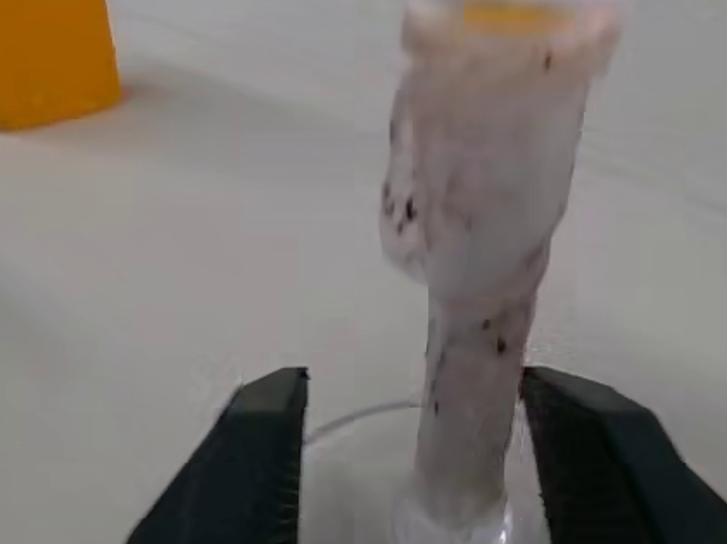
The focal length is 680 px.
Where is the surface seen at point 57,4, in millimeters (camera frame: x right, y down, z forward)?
(-111, -97, 250)

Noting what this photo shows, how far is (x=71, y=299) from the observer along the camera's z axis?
0.537 feet

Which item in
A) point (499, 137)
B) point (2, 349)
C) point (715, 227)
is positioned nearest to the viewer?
point (499, 137)

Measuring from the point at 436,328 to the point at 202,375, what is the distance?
0.249 ft

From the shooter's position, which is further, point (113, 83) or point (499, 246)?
point (113, 83)

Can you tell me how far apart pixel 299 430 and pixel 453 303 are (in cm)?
2.5

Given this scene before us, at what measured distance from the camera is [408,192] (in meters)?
0.069

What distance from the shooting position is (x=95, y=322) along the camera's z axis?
15.6 centimetres

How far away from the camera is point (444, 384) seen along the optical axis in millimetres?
80

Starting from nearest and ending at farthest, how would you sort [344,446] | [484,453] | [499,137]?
1. [499,137]
2. [484,453]
3. [344,446]

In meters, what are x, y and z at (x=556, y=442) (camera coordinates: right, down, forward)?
(0.024, 0.021, 0.084)

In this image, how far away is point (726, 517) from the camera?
6.3 cm

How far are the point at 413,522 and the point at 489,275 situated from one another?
0.052m

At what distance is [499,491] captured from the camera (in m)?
0.101

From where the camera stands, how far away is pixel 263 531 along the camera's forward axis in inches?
2.50

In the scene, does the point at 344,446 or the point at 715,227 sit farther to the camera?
the point at 715,227

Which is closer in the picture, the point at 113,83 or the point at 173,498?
the point at 173,498

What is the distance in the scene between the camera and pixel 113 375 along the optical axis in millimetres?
140

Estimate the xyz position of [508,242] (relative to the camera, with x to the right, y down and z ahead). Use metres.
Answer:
(0.014, -0.003, 0.067)

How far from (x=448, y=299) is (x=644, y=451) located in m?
0.026

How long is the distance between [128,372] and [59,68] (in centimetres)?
16.7

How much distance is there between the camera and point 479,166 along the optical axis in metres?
0.063
